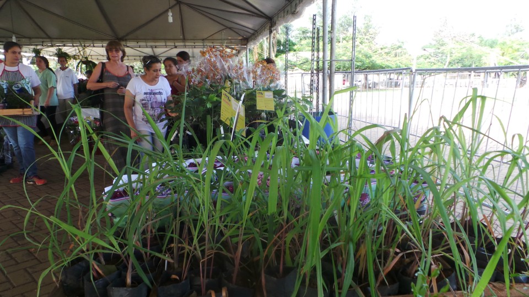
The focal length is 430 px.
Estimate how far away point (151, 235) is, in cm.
246.6
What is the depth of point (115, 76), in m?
5.41
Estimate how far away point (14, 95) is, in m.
5.54
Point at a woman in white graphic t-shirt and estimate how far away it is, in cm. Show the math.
Location: (147, 105)
Endpoints: (145, 149), (150, 55)
Size in the image = sqrt((150 - 145)^2 + (149 - 55)^2) = 94 px
Real size: about 102.9 cm
Distance = focal length * real size / size in the image = 430 * 102.9 / 94 = 470.7 cm
